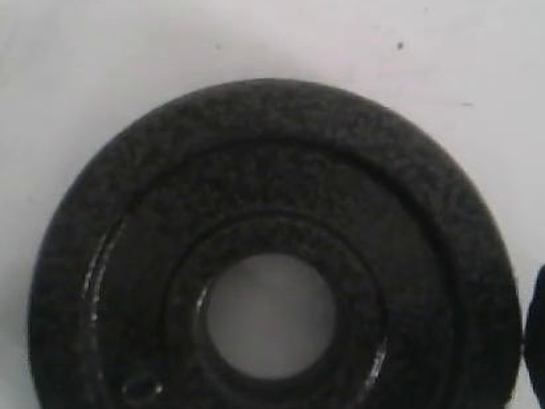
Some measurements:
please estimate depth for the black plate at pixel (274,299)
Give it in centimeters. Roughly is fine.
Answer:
13 cm
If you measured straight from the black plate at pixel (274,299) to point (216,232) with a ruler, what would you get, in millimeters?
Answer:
21 mm
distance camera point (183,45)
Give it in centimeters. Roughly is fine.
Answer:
13 cm
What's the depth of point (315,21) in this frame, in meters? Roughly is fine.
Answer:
0.14 m
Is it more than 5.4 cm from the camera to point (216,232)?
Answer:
Yes
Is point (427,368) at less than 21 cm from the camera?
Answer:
Yes
